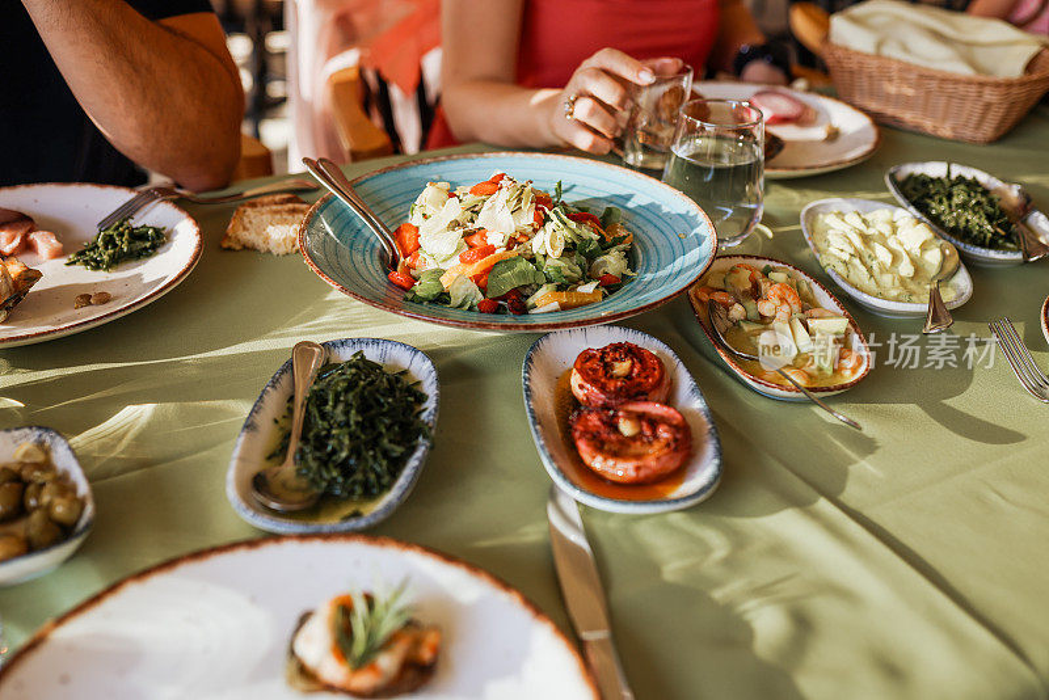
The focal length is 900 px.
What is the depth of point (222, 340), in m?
0.662
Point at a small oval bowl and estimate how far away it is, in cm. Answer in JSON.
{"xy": [276, 407], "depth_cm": 56.4}
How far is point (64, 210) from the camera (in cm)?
77.3
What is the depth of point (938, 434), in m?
0.600
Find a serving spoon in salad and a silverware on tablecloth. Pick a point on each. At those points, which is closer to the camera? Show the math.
Serving spoon in salad: at (285, 473), depth ~ 51.8 cm
Silverware on tablecloth: at (196, 199), depth ~ 81.4 cm
Comparison: 51.8 < 81.4
Closer to the camera: serving spoon in salad
